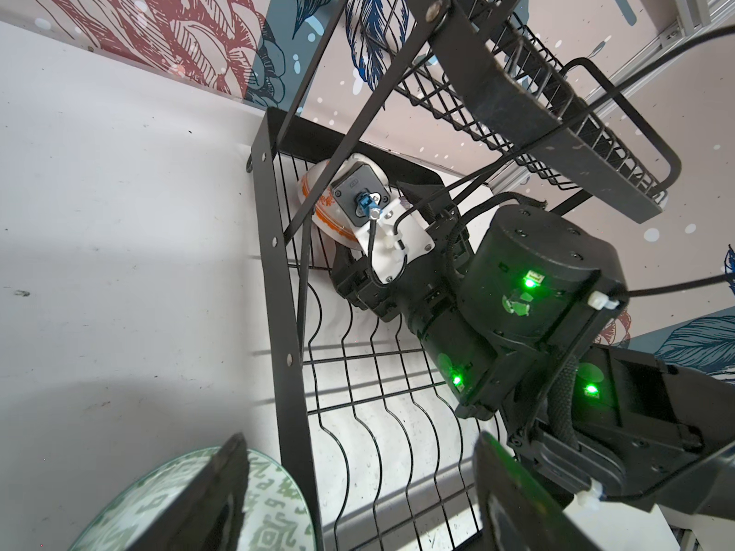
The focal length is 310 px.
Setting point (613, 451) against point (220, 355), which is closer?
point (613, 451)

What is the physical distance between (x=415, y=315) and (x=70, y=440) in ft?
0.758

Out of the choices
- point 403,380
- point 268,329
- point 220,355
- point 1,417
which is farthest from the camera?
point 403,380

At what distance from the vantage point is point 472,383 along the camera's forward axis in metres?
0.201

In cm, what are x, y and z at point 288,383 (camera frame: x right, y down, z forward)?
(-5.8, 7.3, 22.5)

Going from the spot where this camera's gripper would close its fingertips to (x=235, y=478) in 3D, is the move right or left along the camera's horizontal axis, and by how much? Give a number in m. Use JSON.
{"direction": "left", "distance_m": 0.032}

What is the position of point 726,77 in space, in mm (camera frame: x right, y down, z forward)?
(599, -309, 527)

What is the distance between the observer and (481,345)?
0.200 metres

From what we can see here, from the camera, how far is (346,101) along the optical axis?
19.80 inches

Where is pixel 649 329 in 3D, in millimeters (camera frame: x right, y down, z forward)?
(534, 96, 603)

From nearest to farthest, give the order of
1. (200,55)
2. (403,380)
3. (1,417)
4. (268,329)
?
(1,417) < (268,329) < (403,380) < (200,55)

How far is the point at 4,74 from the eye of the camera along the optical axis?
0.823 ft

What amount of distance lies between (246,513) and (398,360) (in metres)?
0.193

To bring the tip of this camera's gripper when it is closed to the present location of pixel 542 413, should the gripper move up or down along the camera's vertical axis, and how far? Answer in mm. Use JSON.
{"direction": "down", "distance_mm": 26}

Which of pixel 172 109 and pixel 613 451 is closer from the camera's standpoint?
pixel 613 451

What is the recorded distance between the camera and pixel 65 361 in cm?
19.5

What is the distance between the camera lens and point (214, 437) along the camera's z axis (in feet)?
0.733

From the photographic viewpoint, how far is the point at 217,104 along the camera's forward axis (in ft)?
1.231

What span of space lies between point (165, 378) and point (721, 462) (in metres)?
0.330

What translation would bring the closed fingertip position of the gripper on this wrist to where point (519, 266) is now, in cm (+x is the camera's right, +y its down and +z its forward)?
(8.1, -5.3, 6.4)

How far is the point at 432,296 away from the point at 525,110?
13.3 centimetres

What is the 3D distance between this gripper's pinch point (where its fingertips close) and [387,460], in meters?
0.219

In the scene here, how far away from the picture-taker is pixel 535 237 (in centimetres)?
16.5

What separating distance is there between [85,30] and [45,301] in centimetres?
30.8

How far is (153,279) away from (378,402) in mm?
223

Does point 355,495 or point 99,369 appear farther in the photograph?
point 355,495

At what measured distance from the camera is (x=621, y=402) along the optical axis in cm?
18.3
